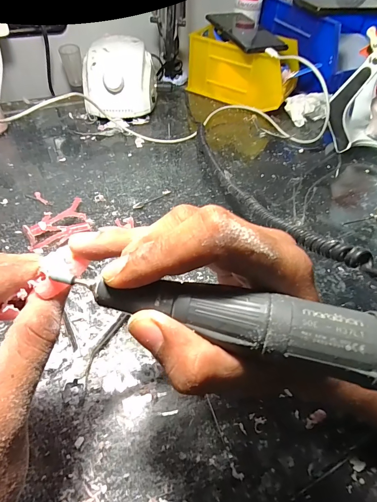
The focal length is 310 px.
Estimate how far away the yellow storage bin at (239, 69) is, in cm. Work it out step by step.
Endpoints: (189, 35), (294, 88)
Physical span ≈ 20.2 cm
Span in pixels = √((294 - 189)² + (88 - 35)²) = 118 px
Depth = focal length · physical span / span in pixels = 310 · 20.2 / 118 = 53.1 cm
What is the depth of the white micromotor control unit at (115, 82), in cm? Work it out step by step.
Endpoints: (120, 35), (120, 119)
Physical span ≈ 13.0 cm
Span in pixels = 119 - 35 = 84 px
Depth = focal length · physical span / span in pixels = 310 · 13.0 / 84 = 48.0 cm
